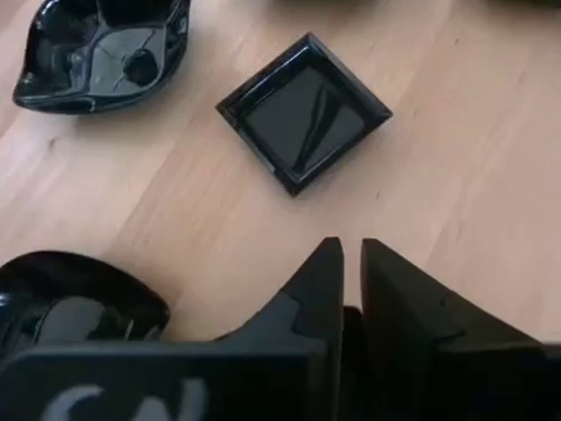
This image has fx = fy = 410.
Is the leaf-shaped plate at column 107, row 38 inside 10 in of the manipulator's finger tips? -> yes
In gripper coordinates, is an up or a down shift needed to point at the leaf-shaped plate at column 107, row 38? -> up
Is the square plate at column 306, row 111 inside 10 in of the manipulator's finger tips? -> yes
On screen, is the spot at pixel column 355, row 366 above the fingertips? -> no
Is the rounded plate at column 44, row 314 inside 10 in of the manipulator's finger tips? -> yes
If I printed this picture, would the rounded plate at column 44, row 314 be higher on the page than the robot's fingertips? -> no
